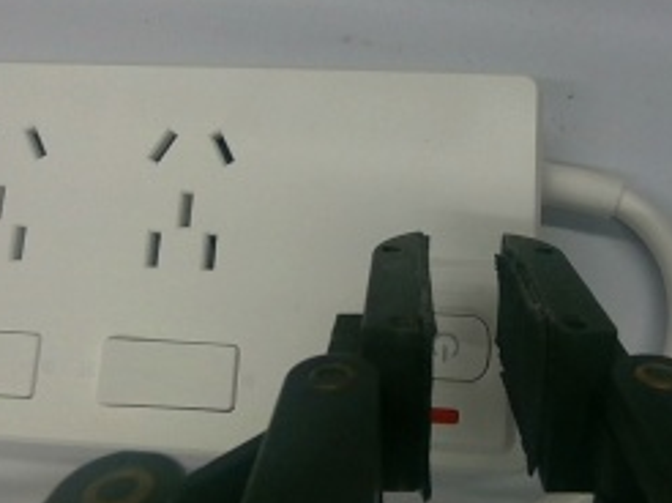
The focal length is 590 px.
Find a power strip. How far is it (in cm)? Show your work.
Location: (113, 225)
Opposite edges: (178, 452), (187, 69)
Apparent span = √((187 - 178)² + (452 - 69)²) = 383 px
Actual span ≈ 8.3 cm
Depth = focal length · actual span / apparent span = 590 · 8.3 / 383 = 12.8 cm
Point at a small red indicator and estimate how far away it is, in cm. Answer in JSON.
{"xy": [446, 416], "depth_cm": 11.7}
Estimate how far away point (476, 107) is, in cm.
12.9
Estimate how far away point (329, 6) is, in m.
0.160
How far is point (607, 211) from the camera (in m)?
0.138
